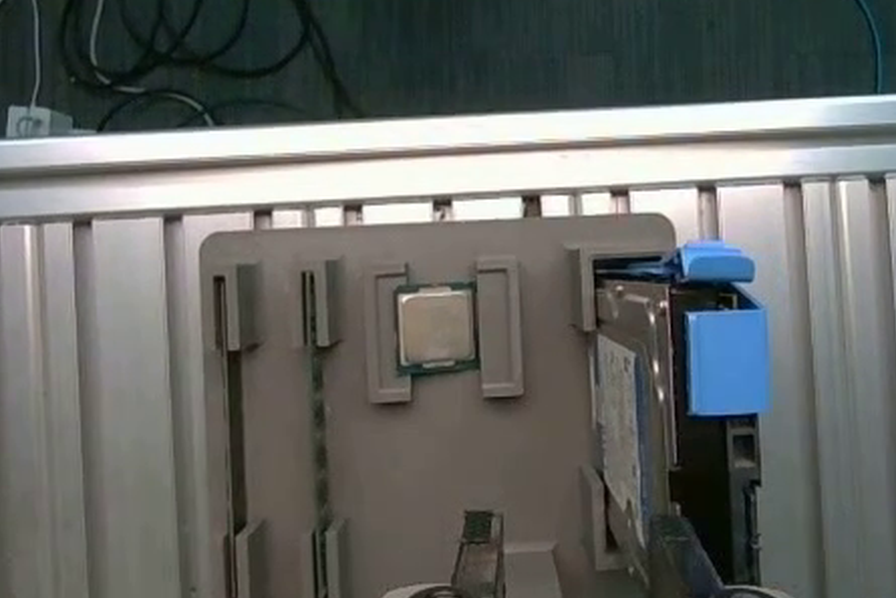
If someone looked at this image through the back of the sheet, on which side of the disk would they see the processor chip at (433, 329), right or left?
right
If you numbered the processor chip at (433, 329) and the disk from left to right, which would get number 1: the processor chip at (433, 329) or the disk?
the processor chip
If an object at the centre and the grey parts tray at (292, 431) were listed from right to left, would the grey parts tray at (292, 431) be listed before or after the centre object?
after
